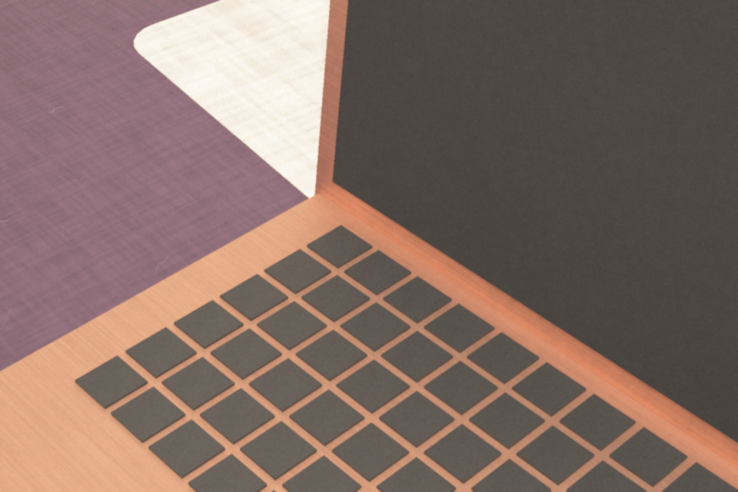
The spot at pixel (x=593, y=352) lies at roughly 43 centimetres from the camera.
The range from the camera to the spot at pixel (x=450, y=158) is 45 centimetres.
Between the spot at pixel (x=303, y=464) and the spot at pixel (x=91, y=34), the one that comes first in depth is the spot at pixel (x=303, y=464).
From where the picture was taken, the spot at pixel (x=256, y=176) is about 54 centimetres away.
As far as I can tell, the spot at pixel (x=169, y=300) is 46 centimetres from the camera.
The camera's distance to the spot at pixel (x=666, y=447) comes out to 41 centimetres.
